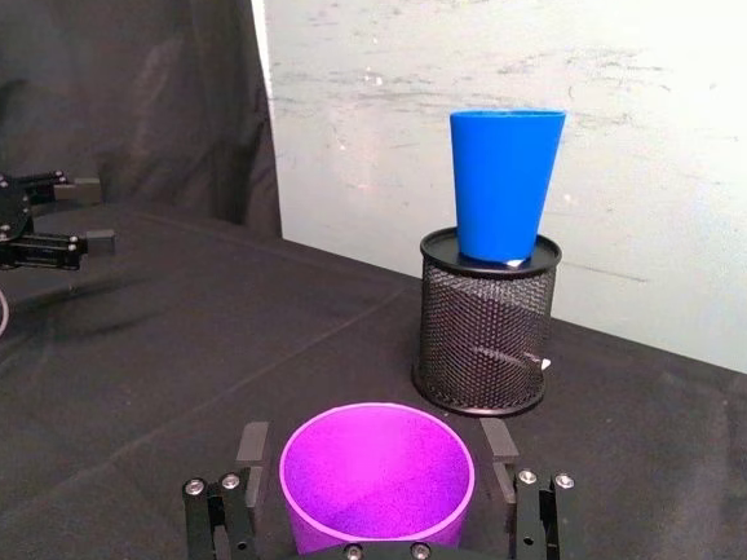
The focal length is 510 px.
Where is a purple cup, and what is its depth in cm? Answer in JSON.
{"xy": [379, 472], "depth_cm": 20.5}
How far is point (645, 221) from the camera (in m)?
0.606
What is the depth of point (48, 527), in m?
0.244
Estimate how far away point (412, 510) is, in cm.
20.1
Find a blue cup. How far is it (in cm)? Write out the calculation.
Position in the image: (502, 149)
Edges: (455, 186), (547, 186)
Apparent size = 547 - 455 = 92 px
Physical size ≈ 5.0 cm
Distance from the camera = focal length * physical size / apparent size = 510 * 5.0 / 92 = 27.7 cm
